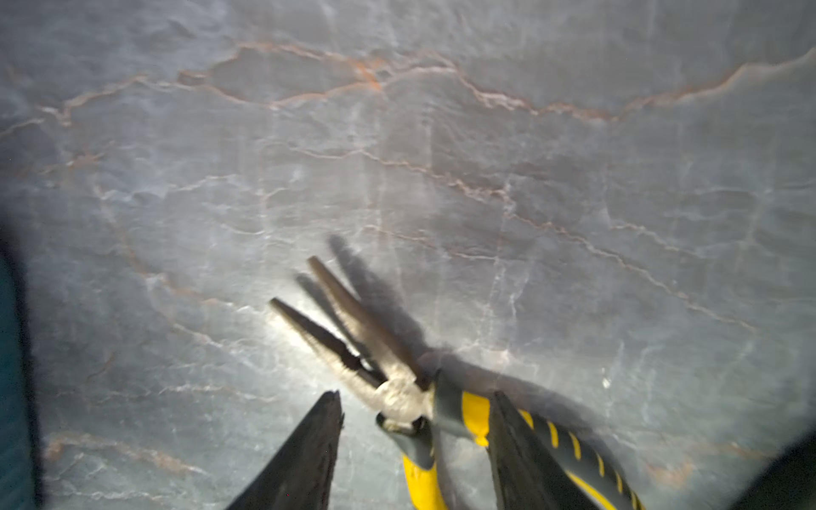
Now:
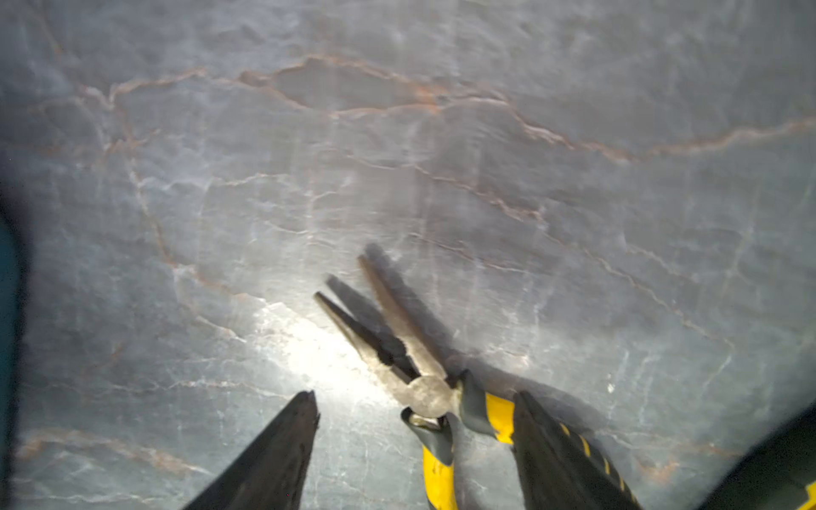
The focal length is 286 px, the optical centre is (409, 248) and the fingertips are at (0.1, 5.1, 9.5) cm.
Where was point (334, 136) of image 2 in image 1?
[276, 129]
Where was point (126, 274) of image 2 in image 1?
[106, 286]
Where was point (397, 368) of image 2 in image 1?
[363, 372]
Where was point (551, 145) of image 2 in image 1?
[510, 113]
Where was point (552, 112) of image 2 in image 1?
[508, 73]
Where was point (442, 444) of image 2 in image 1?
[419, 448]
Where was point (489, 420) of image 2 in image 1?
[464, 423]
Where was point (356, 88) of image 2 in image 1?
[292, 73]
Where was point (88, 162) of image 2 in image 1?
[56, 181]
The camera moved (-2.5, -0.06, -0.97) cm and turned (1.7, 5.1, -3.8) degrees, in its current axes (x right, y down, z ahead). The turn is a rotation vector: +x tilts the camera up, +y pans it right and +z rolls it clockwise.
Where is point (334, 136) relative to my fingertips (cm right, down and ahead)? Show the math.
Same point in image 1: (276, 129)
Lens distortion: small
Without the rotation = (276, 129) rotated by (-1.7, -5.1, 3.8) degrees = (254, 124)
Disparity in x = 254 - 334 = -80 px
Pixels from centre = 254 - 409 = -155 px
Depth = (focal length * move right - pixels from centre * move ahead) / disparity = (286 * (-2.5) - (-155) * (-0.97)) / (-80) = (-715 - 150.35) / (-80) = -865.35 / (-80) = 10.8 cm
Right of the camera: about -2.9 cm
Down from the camera: about -3.9 cm
From the fingertips = (right, down, depth) - fingertips = (-2.9, -3.9, 10.8) - (0.1, 5.1, 9.5) = (-3.0, -9.0, 1.3) cm
Between the fingers? no
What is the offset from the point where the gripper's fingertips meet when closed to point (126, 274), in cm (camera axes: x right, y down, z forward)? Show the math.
Same point in image 1: (106, 286)
Lens distortion: small
Without the rotation = (106, 286) rotated by (-1.7, -5.1, 3.8) degrees = (42, 276)
Disparity in x = 42 - 126 = -84 px
Pixels from centre = 42 - 409 = -367 px
Depth = (focal length * move right - pixels from centre * move ahead) / disparity = (286 * (-2.5) - (-367) * (-0.97)) / (-84) = (-715 - 355.99) / (-84) = -1070.99 / (-84) = 12.7 cm
Right of the camera = (x - centre x) * depth / focal length = (126 - 409) * 12.7 / 286 = -12.6 cm
Down from the camera = (y - centre y) * depth / focal length = (274 - 248) * 12.7 / 286 = 1.2 cm
From the fingertips = (right, down, depth) - fingertips = (-12.6, 1.2, 12.7) - (0.1, 5.1, 9.5) = (-12.7, -3.9, 3.2) cm
Between the fingers? no
